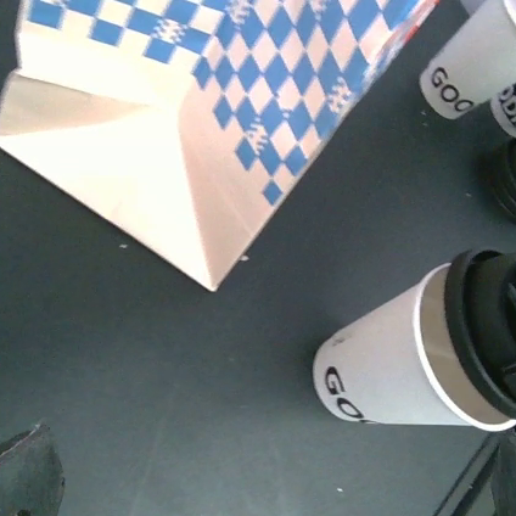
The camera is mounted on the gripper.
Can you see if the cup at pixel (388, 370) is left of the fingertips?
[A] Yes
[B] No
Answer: B
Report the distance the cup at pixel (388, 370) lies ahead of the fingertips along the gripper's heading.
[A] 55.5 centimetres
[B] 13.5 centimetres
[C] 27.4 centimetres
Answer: B
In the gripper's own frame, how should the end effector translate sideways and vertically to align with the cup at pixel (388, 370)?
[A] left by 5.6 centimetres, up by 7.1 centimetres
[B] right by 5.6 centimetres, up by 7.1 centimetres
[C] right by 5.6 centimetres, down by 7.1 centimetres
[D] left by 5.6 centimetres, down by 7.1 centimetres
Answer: C
